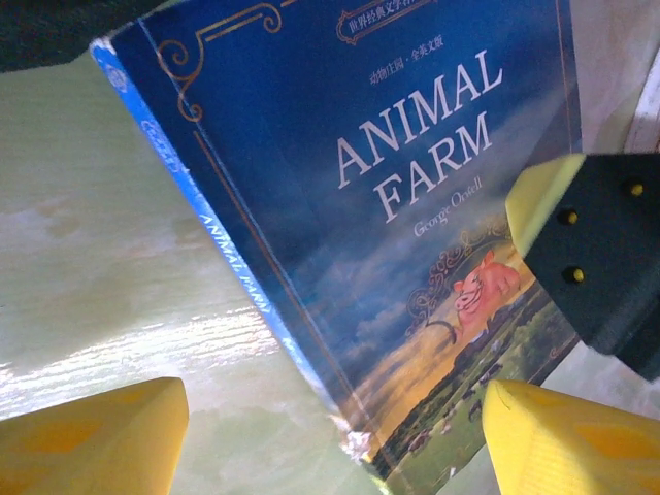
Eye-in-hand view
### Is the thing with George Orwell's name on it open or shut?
Shut.

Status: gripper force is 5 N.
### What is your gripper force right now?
My gripper force is 5 N.

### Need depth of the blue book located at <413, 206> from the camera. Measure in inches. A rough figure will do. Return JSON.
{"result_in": 5}

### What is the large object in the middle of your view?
It is a paperback copy of Animal Farm.

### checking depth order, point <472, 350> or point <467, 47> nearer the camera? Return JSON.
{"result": "point <467, 47>"}

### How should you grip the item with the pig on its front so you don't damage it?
Gently, without creasing the cover or pages.

